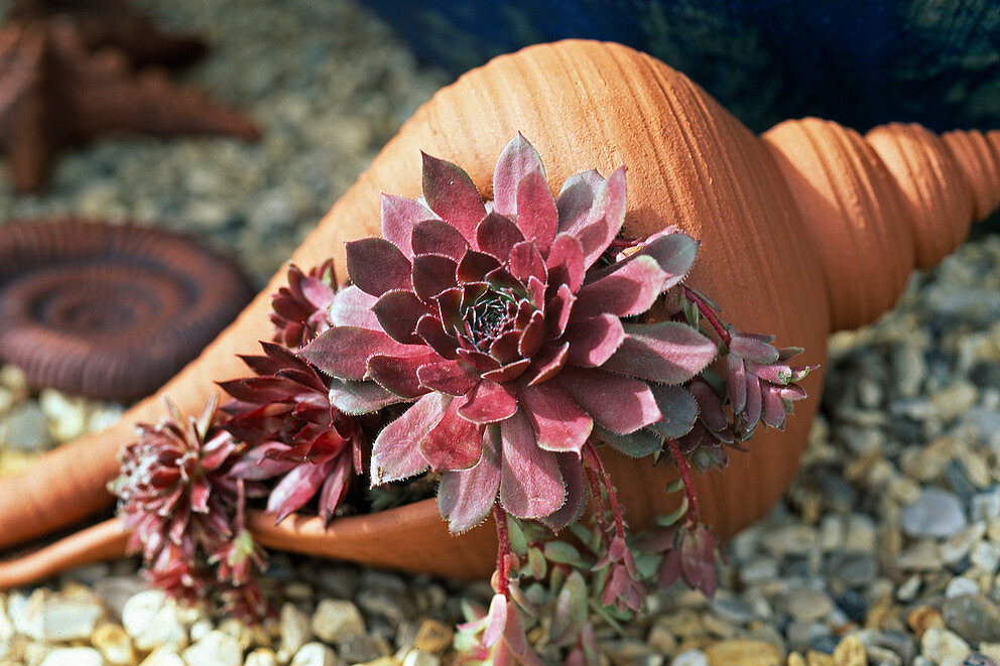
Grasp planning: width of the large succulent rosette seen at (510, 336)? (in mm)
89 millimeters.
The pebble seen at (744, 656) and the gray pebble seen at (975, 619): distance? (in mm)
58 millimeters.
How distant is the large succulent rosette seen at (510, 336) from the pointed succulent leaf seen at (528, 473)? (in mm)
31 millimeters.
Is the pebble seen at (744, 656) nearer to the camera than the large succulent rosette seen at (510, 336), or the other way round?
The large succulent rosette.
